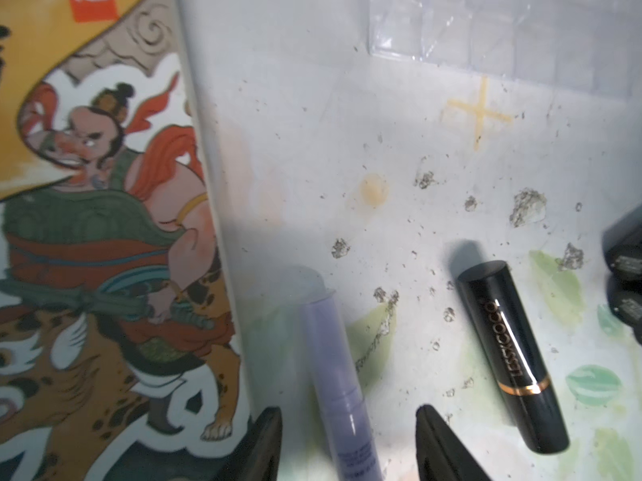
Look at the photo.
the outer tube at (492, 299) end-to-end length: 82 mm
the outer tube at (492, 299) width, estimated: 20 mm
